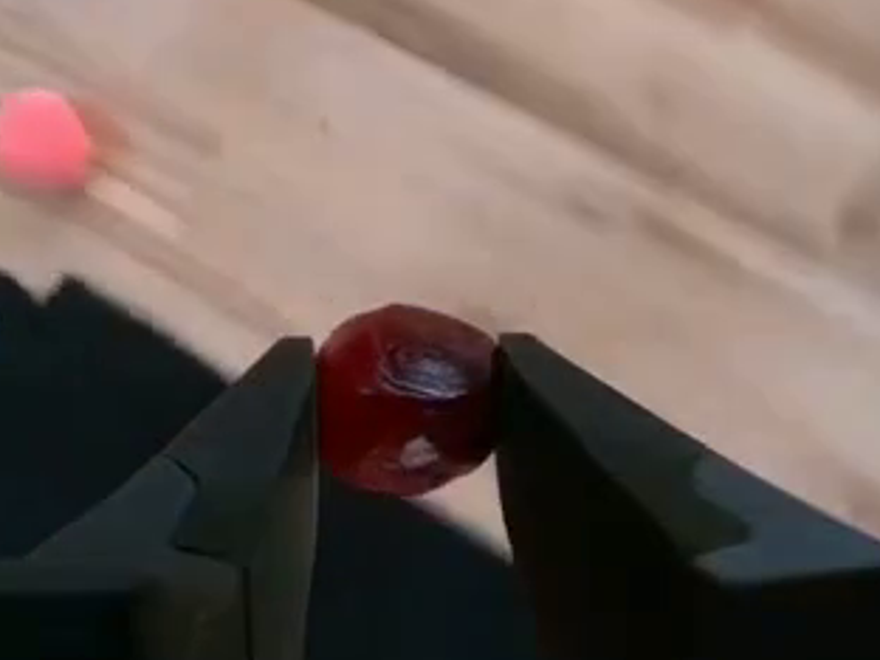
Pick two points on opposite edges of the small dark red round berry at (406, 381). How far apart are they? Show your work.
Real size ≈ 2.1 cm
Edge pixels: (406, 306), (406, 497)
Size in the image = 497 − 306 = 191 px
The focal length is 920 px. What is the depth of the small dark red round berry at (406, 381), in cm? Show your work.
Distance = focal length × real size ÷ size in the image = 920 × 2.1 ÷ 191 = 10.1 cm
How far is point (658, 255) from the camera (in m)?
0.253
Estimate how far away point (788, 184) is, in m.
0.243
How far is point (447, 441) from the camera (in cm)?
9.8
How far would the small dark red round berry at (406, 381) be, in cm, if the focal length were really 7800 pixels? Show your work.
Distance = focal length × real size ÷ size in the image = 7800 × 2.1 ÷ 191 = 85.8 cm
